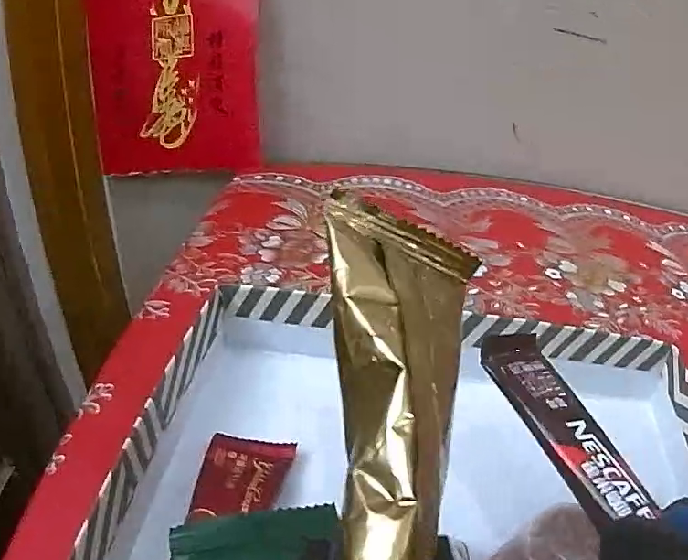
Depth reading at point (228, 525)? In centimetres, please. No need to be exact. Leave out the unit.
15
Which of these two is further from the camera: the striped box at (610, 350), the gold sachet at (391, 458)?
striped box
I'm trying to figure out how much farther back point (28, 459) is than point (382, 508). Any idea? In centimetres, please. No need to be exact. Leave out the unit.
41
